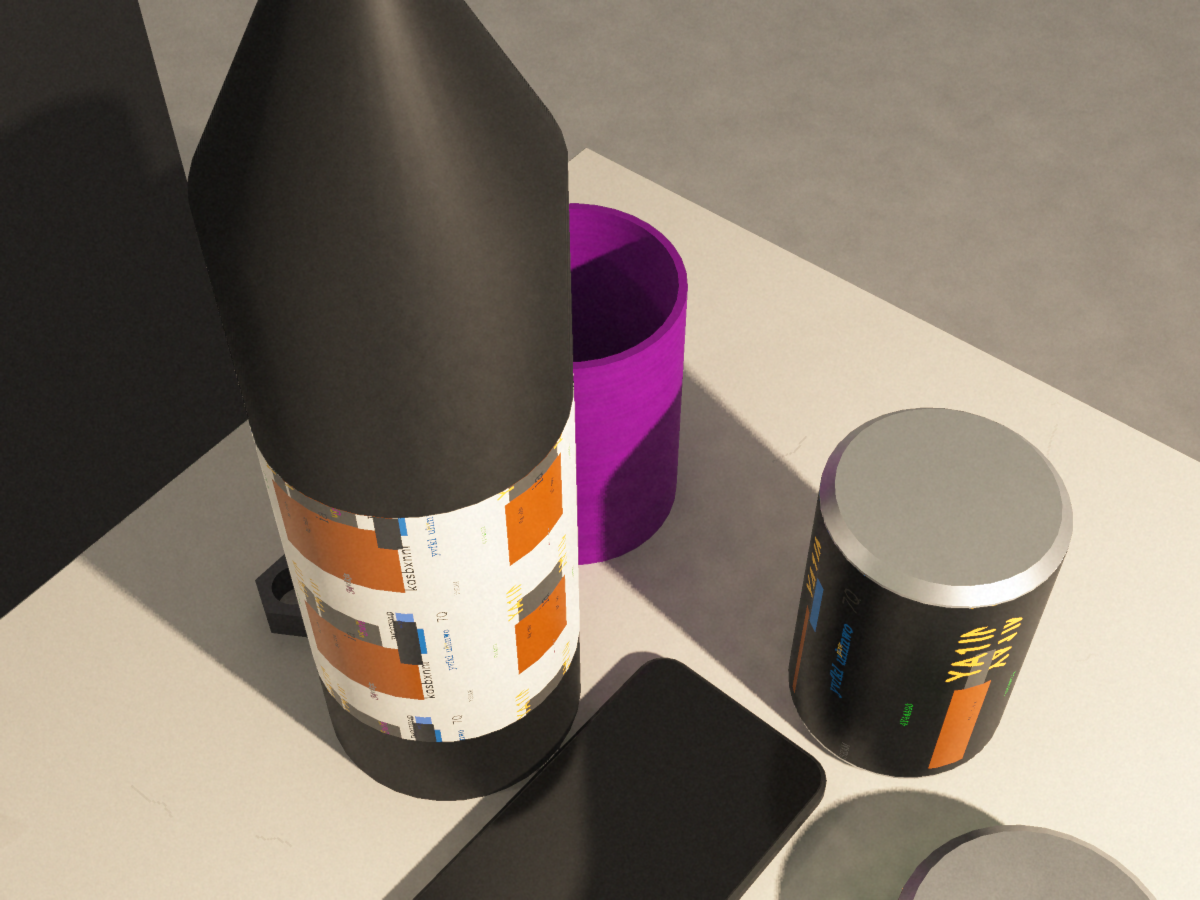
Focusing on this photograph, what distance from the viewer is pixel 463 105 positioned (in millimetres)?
322

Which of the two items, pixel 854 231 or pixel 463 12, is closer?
pixel 463 12

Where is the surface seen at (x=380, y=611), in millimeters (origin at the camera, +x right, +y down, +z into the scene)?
(-60, 44, 422)

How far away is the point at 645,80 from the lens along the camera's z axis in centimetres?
204.6

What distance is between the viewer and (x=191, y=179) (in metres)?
0.349

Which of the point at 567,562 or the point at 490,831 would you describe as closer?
the point at 567,562

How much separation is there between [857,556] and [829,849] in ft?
0.376

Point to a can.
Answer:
[924,588]

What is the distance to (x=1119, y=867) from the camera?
0.455 meters

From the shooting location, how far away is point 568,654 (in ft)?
1.599

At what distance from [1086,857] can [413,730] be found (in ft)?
0.675

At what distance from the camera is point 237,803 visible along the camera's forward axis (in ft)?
1.662

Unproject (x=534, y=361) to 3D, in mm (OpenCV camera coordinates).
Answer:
(-16, -21, 369)

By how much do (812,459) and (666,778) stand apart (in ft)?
0.508

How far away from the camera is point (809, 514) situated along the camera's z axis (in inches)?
22.92

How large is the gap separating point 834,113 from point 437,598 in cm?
169.2

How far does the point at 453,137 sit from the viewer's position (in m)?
0.322

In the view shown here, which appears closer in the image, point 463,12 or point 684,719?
point 463,12
